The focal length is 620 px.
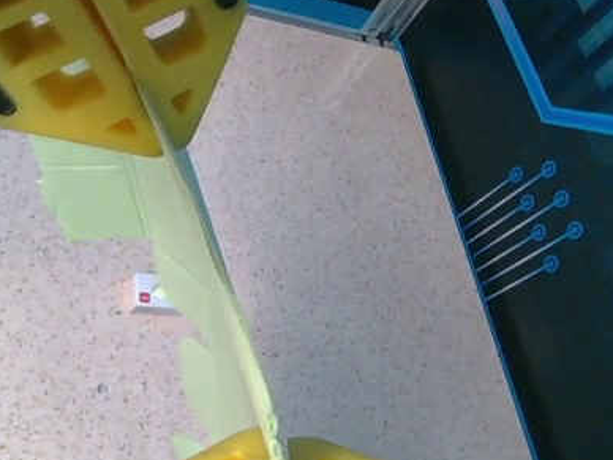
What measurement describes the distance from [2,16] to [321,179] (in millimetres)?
586

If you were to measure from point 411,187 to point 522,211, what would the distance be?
0.13 m

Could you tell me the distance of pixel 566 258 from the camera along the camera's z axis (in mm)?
640

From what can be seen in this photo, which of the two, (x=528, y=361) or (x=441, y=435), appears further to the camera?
(x=528, y=361)

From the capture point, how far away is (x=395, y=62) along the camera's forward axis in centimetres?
85.5

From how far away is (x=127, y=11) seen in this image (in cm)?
10.5

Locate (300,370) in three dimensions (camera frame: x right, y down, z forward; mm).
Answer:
(-5, 125, 551)

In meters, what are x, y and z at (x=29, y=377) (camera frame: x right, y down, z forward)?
(-0.203, 0.108, 0.441)

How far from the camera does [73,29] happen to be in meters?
0.10

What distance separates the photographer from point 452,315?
67.1 cm

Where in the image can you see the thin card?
(223, 307)

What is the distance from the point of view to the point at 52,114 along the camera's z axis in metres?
0.11

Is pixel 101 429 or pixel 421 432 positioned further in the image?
pixel 421 432

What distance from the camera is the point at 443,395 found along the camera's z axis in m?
0.61

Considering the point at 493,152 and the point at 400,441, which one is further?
the point at 493,152

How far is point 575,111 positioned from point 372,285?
0.901ft

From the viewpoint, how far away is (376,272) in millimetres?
650

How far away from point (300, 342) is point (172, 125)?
1.487ft

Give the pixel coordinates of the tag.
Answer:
[149, 294]
